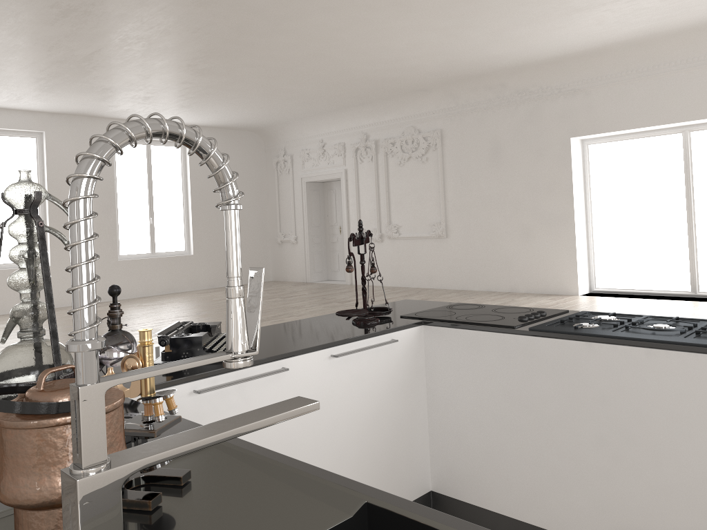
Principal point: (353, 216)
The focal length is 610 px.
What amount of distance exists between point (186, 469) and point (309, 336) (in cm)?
143

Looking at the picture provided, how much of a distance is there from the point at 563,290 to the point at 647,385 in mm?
8439

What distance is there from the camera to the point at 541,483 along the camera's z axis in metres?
2.43

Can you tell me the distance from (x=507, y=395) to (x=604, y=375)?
43 cm

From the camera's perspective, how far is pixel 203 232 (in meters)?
14.3

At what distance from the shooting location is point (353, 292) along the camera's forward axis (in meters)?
12.1

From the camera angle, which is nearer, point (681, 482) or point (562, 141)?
point (681, 482)

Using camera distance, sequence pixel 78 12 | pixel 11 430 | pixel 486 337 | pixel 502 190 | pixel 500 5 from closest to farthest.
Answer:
pixel 11 430
pixel 486 337
pixel 78 12
pixel 500 5
pixel 502 190

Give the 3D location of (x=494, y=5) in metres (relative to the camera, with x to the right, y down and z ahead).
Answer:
(1.64, -2.46, 7.10)

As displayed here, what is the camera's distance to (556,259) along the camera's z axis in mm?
10243

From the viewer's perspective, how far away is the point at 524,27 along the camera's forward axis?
316 inches

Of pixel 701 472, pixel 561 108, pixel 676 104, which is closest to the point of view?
pixel 701 472

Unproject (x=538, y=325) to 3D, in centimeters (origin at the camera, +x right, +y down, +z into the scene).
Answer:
(77, 45, 253)

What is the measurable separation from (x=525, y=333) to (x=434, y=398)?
586 mm

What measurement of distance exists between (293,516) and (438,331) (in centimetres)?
184

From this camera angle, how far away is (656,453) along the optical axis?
2.12 m

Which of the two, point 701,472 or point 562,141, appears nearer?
point 701,472

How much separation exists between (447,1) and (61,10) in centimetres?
423

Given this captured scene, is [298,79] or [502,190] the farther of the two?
[502,190]

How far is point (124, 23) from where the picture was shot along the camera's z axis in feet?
23.3

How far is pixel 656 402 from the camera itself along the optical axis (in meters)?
2.12

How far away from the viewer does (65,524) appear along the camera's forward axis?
52cm

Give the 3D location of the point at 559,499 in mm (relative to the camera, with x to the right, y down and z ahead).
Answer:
(803, 1107, 2379)
